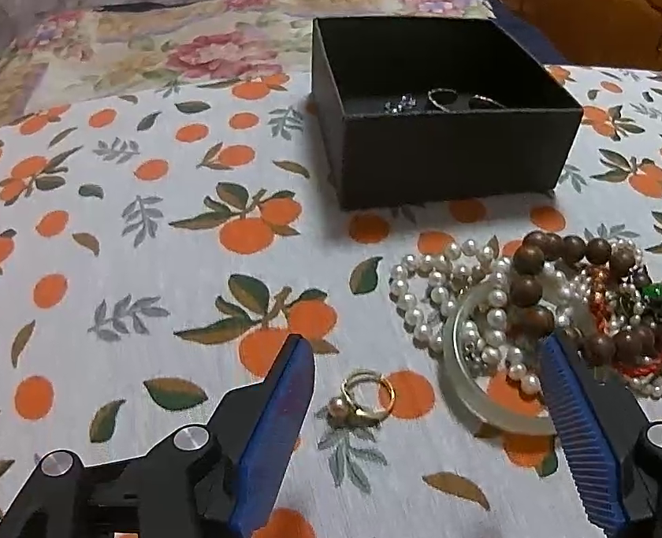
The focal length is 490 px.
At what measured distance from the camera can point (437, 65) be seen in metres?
0.310

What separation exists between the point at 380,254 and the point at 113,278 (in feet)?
0.426

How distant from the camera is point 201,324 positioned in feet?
0.664

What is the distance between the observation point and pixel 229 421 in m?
0.091

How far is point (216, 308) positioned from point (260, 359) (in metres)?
0.033

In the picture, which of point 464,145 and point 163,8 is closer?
point 464,145

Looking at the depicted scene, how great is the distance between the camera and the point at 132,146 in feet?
0.940

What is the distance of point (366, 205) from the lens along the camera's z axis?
0.245m

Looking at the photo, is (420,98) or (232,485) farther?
(420,98)

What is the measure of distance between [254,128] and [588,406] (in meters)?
0.261

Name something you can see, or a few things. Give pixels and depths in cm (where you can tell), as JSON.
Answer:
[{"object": "black box", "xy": [446, 127], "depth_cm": 21.2}, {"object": "orange-print cloth", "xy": [131, 284], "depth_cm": 21.5}, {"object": "gold ring", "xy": [363, 398]}]

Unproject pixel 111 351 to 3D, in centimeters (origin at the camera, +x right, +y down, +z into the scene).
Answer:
(-9.5, 3.6, 19.2)

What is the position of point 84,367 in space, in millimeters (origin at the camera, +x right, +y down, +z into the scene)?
(-107, 43, 186)

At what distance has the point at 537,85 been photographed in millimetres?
254

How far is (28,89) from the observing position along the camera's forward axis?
0.852m

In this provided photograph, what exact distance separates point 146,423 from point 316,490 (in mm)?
69

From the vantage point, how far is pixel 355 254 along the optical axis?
0.749 feet

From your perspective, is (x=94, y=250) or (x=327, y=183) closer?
(x=94, y=250)
